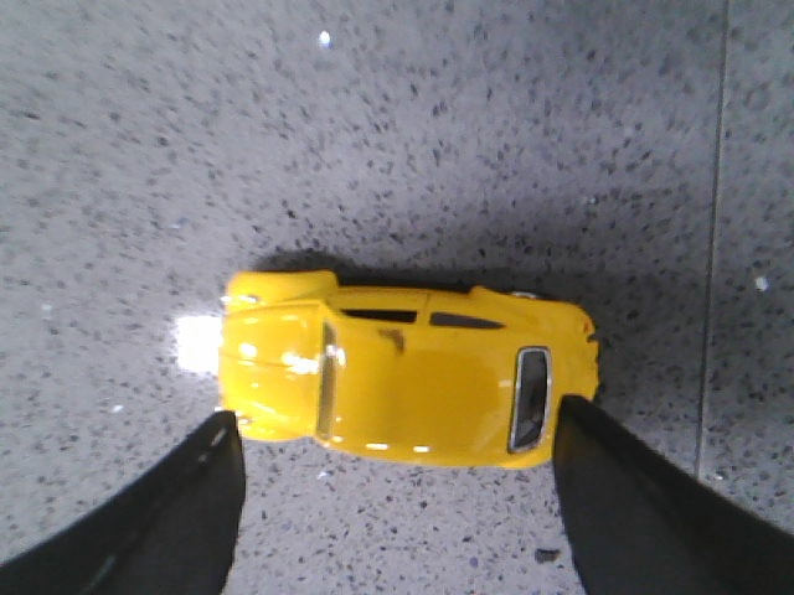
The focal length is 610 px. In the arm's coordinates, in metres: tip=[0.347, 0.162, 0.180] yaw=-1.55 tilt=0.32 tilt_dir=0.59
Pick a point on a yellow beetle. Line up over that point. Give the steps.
Yellow beetle: at (419, 377)
Where the gripper would land: (429, 405)
Offset right in the image: about -0.003 m
Offset up in the image: about 0.007 m
Image right, in the arm's axes = (cos(yaw), sin(yaw)) = (cos(-1.55), sin(-1.55)) = (0.021, -1.000)
Image up, in the arm's axes = (-sin(yaw), cos(yaw)) = (1.000, 0.021)
Move = offset right * image right + offset up * image up = -0.003 * (0.021, -1.000) + 0.007 * (1.000, 0.021) = (0.007, 0.003) m
Target = tip + move = (0.347, 0.162) + (0.007, 0.003) = (0.354, 0.165) m
Distance to move = sqrt(0.007^2 + 0.003^2) = 0.008 m
Lined up to begin with (within 0.02 m)? 0.008 < 0.02, so yes
